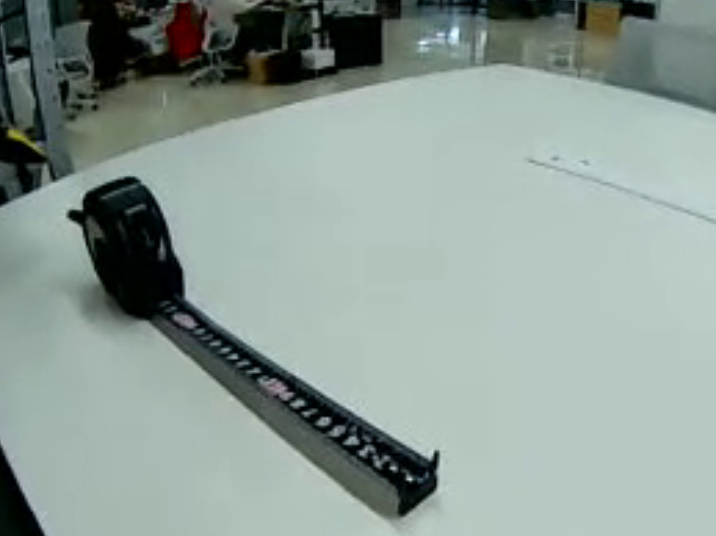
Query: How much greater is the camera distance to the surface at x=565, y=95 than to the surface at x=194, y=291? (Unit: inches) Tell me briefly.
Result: Just about 22.2 inches.
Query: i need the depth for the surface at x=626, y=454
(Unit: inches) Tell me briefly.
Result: Depth: 10.0 inches.
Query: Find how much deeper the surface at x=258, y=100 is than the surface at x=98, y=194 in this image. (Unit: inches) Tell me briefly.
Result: Approximately 146.5 inches.
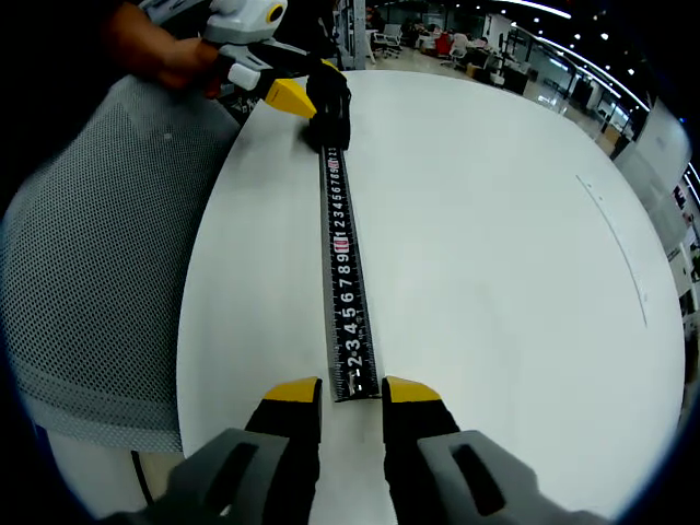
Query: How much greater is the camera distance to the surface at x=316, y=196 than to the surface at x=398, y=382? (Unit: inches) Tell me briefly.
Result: Just about 4.2 inches.
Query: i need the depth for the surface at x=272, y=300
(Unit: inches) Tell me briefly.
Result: Depth: 6.2 inches.
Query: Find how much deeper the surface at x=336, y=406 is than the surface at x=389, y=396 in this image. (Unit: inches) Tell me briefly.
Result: Approximately 1.5 inches.
